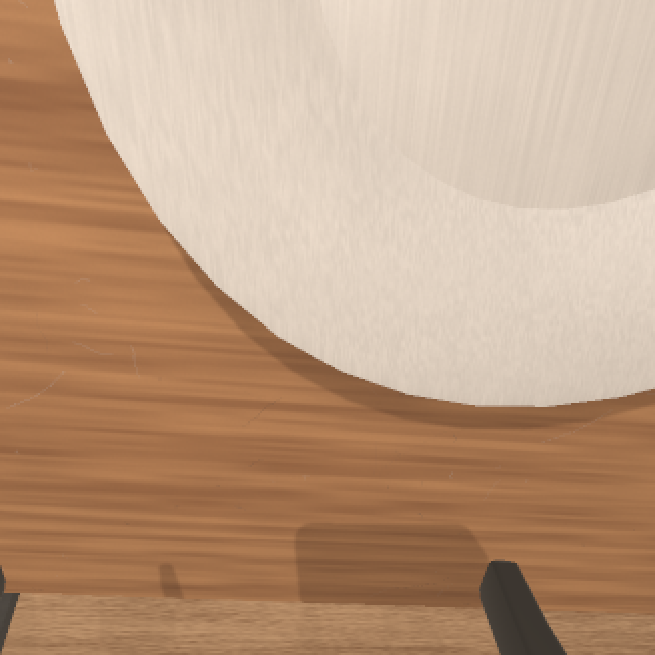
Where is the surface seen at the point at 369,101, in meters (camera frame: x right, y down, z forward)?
(0.008, -0.048, 0.137)

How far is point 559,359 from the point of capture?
0.163m

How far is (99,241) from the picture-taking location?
5.69 inches

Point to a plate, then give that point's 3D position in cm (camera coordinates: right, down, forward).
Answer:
[457,87], at (2.6, -5.0, 13.9)

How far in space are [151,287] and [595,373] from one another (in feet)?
0.381

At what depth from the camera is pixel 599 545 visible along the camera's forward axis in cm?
22.9

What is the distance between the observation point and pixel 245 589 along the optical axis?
8.43 inches

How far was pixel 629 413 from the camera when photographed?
7.83 inches

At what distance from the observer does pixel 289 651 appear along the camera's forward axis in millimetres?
1681

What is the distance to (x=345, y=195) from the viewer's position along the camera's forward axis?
0.140m

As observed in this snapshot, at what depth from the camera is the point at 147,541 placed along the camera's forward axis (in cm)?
19.5

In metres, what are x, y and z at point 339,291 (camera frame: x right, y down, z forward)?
(0.002, -0.008, 0.145)
